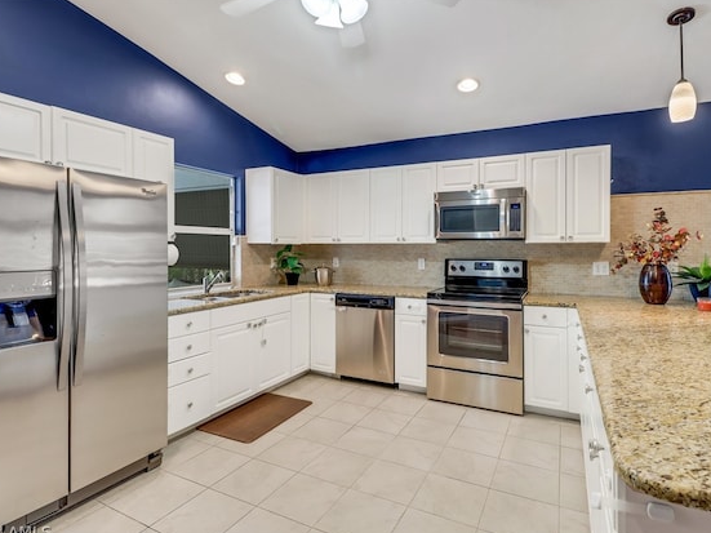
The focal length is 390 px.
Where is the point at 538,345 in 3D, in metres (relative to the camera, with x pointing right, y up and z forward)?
(1.43, -0.61, 2.97)

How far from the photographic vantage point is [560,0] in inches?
86.4

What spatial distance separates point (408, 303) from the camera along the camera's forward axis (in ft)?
11.5

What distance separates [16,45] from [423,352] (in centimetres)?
351

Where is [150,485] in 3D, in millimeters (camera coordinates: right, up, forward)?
(-1150, -1235, 2242)

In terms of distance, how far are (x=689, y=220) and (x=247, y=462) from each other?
3.71m

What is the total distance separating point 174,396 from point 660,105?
425 cm

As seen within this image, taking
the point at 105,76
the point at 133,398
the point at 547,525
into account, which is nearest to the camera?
the point at 547,525

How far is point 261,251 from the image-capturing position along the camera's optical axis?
4.28 meters

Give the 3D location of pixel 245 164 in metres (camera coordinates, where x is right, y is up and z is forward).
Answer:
(-1.12, 1.05, 4.08)

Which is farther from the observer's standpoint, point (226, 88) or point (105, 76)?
point (226, 88)

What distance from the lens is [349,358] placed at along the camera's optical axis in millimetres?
3768

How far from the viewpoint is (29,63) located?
250 centimetres

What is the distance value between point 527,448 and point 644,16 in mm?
2745

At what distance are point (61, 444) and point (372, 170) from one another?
3174 millimetres

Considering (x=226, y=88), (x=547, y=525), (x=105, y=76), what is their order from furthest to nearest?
(x=226, y=88), (x=105, y=76), (x=547, y=525)

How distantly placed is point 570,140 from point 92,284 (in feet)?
12.2

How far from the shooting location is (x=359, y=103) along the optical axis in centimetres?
356

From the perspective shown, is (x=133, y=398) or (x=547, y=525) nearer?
(x=547, y=525)

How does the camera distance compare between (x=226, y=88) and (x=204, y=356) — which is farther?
(x=226, y=88)

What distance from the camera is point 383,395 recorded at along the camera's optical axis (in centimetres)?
350

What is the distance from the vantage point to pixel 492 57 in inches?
108

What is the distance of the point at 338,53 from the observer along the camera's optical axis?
291cm
